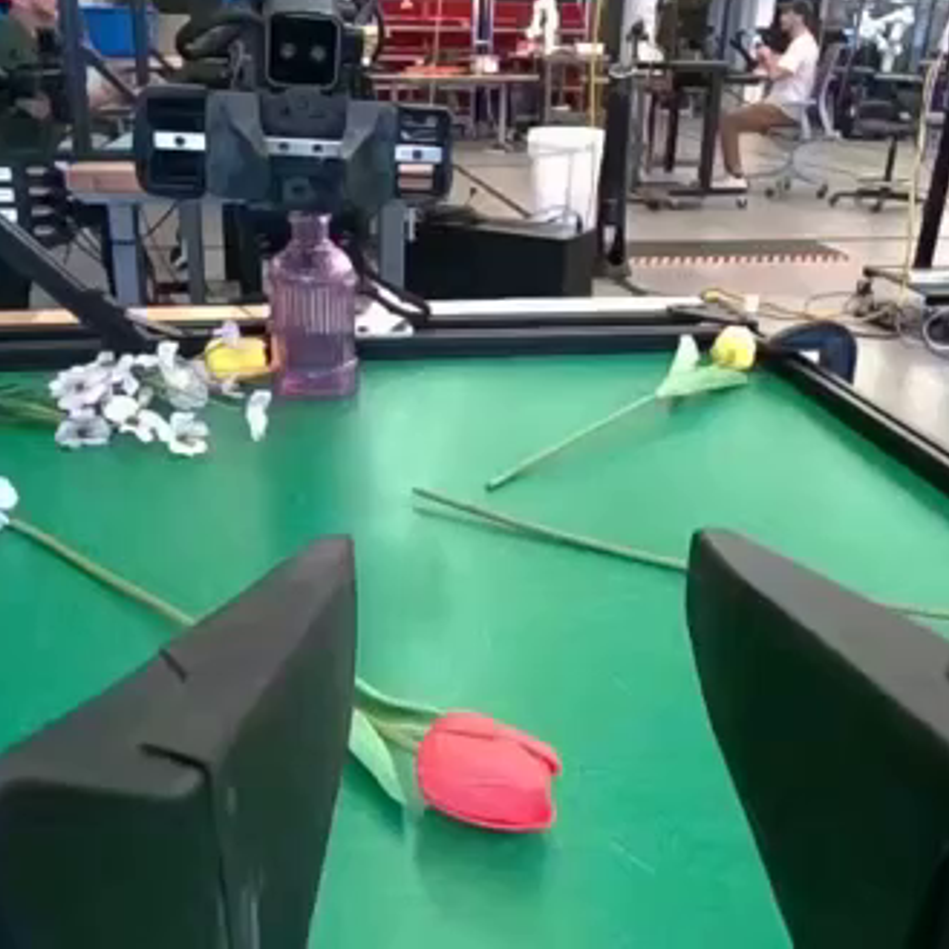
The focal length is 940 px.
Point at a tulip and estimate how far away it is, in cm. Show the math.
Pixel: (486, 762)
Opposite edges: (419, 745), (551, 803)
Span in pixels = sqrt((551 - 419)^2 + (803 - 745)^2) = 144 px
Physical span: about 4.6 cm
Depth = focal length * physical span / span in pixels = 940 * 4.6 / 144 = 30.0 cm
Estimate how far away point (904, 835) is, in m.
0.067
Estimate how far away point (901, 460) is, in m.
0.578
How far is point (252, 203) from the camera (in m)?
0.548
